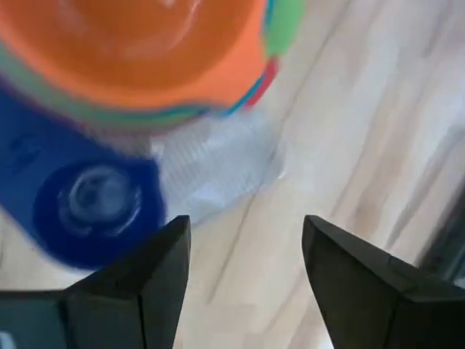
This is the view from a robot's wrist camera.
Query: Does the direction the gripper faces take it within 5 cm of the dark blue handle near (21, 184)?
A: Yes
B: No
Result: B
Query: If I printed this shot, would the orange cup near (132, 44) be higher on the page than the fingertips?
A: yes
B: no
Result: A
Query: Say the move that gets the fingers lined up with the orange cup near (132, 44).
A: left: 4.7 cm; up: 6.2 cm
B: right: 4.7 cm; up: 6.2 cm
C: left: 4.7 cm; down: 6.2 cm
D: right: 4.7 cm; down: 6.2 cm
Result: A
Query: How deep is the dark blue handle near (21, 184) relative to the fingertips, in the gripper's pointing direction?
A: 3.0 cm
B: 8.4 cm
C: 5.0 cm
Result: A
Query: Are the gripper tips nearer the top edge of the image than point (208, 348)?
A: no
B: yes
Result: B
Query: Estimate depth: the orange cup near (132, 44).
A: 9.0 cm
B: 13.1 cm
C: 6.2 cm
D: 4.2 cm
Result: B
